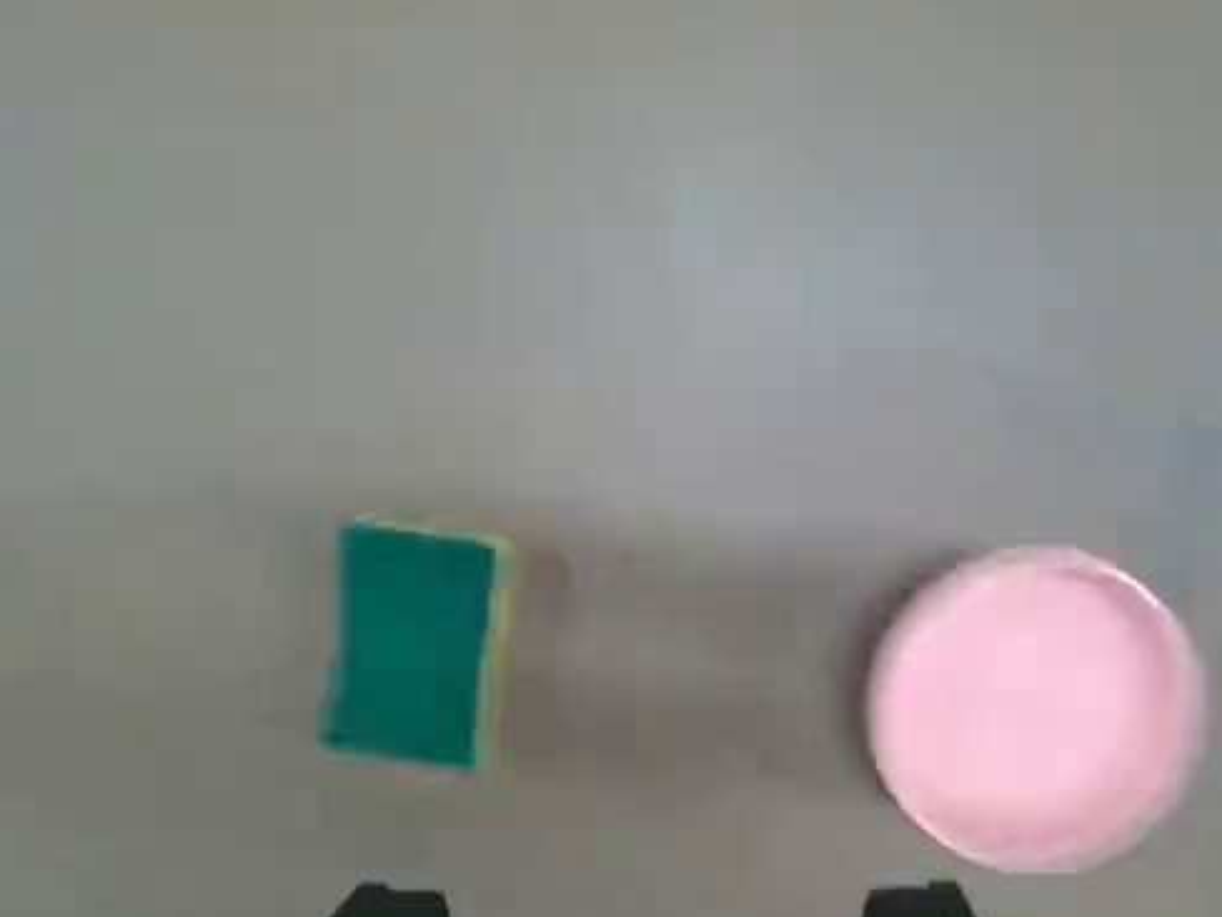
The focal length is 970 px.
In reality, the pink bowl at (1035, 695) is 14.2 cm wide.
